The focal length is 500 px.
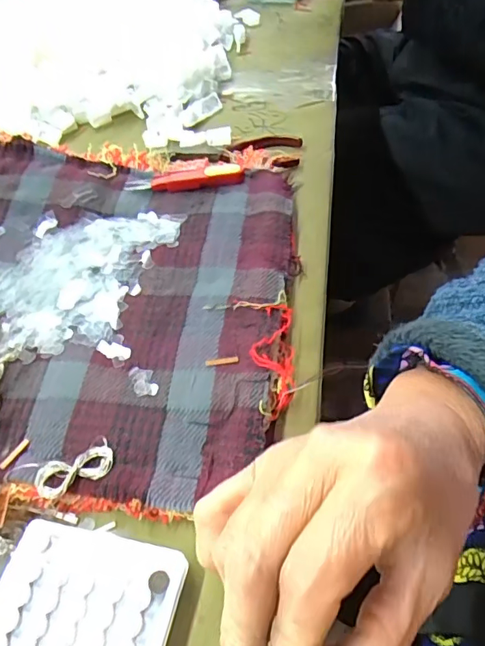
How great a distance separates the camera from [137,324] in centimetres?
36.7

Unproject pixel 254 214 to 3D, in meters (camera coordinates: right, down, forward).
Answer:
(0.010, -0.095, 0.434)

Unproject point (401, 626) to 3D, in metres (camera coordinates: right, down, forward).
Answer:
(0.053, 0.101, 0.166)

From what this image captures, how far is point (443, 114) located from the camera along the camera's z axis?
0.734 meters

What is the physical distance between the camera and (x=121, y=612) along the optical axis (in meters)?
0.245

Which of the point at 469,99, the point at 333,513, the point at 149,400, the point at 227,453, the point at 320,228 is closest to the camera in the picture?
the point at 333,513

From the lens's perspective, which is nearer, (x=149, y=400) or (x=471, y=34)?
(x=149, y=400)

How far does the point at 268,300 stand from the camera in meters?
0.369

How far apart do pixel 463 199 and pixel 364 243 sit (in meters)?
0.157

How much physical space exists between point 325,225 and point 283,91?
10.56 inches

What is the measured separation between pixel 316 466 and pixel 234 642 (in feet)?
0.200

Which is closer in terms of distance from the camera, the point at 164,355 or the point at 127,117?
the point at 164,355

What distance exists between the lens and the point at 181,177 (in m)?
0.457

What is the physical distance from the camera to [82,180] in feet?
1.517

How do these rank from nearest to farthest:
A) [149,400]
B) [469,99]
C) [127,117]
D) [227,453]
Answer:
[227,453] → [149,400] → [127,117] → [469,99]

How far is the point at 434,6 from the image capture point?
0.688 m

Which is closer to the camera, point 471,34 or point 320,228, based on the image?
point 320,228

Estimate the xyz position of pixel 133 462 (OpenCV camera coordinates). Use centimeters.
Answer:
(-6.5, 8.4, 29.9)

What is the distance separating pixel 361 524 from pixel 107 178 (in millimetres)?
414

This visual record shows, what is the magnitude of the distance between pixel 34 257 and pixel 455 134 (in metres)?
0.614

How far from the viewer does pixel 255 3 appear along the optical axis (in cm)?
83.4

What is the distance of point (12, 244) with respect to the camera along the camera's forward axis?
426 millimetres

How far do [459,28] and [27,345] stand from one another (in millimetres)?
699
